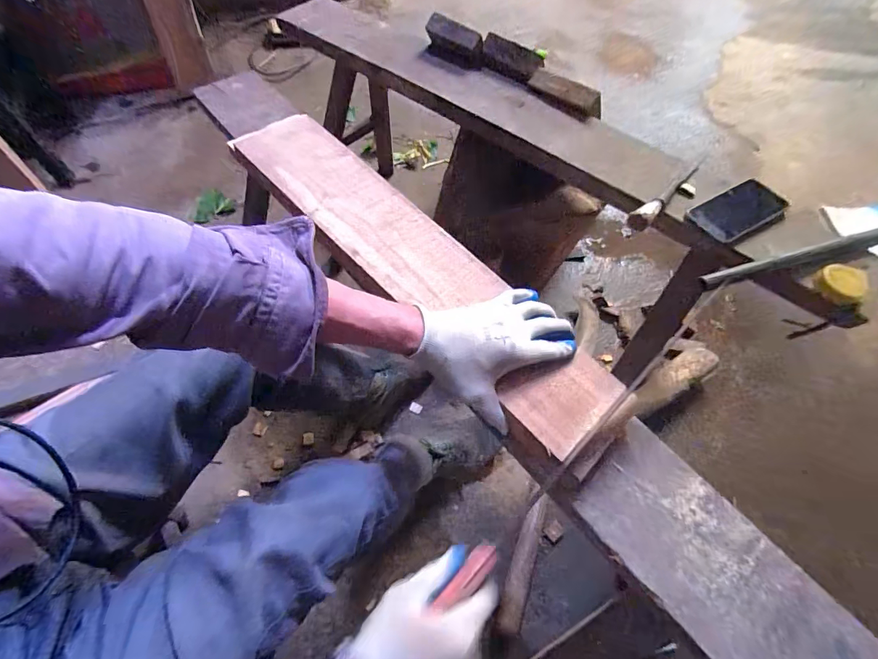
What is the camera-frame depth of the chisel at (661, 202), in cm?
65.3
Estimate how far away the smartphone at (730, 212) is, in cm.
64.8
